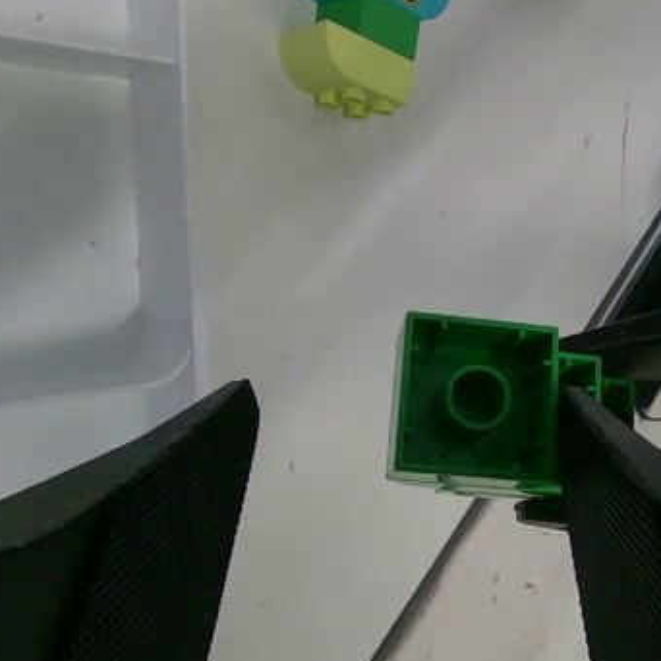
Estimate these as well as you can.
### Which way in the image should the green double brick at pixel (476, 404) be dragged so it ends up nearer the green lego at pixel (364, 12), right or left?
Left.

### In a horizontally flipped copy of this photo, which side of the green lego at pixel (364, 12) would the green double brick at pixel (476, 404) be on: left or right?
Left.

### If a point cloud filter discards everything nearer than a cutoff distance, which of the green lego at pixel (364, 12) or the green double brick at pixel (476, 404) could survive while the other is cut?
The green lego.

